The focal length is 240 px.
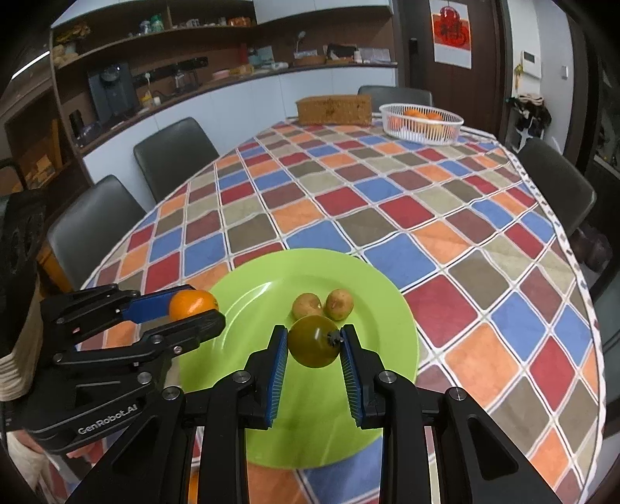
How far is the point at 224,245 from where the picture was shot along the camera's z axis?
0.328m

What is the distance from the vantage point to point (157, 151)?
76.7cm

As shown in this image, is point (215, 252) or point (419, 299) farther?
point (215, 252)

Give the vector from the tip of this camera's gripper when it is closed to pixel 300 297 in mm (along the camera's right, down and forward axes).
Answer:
(-13, -9, 87)

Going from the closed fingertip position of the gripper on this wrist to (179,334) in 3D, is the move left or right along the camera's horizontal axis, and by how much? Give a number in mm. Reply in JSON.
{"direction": "left", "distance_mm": 74}

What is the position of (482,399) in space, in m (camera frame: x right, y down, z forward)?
(0.149, 0.117, 0.147)

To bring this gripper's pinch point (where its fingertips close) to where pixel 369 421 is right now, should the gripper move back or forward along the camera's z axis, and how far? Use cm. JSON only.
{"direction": "back", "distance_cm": 6.8}

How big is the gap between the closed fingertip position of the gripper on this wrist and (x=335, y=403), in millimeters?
84

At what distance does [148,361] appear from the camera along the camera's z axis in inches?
3.42

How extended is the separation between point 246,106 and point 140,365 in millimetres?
1607

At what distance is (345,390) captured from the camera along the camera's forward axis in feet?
0.574

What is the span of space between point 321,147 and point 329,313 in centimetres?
48.3

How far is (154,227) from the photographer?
40.8 cm

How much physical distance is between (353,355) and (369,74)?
185.1 centimetres

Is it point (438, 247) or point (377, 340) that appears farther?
point (438, 247)

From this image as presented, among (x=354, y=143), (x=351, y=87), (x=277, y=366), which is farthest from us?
(x=351, y=87)

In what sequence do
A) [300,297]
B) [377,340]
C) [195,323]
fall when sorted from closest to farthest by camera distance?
1. [195,323]
2. [377,340]
3. [300,297]

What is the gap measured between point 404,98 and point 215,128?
0.985 metres

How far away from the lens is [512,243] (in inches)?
10.39

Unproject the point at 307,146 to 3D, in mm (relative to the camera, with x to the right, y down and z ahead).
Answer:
(-17, -319, 574)

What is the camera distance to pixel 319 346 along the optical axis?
104 millimetres

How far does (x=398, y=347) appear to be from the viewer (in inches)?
7.15

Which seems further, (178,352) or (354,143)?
(354,143)

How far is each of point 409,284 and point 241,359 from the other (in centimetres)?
18.8

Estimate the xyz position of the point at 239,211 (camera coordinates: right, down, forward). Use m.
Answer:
(-0.127, -0.095, 0.387)

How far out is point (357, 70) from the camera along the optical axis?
1.249 meters

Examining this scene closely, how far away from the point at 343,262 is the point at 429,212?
0.179m
